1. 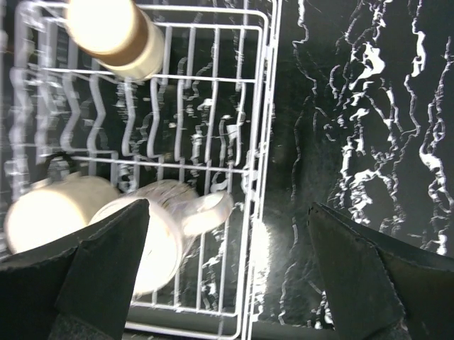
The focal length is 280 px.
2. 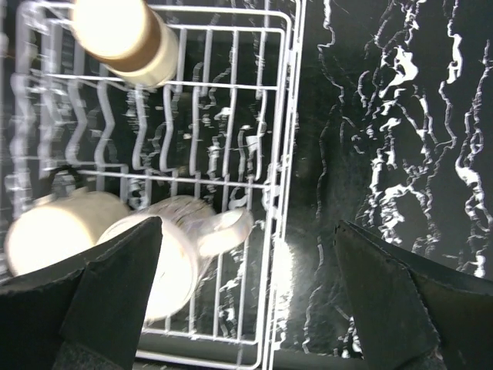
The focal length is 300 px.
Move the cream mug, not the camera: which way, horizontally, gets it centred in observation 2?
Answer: right
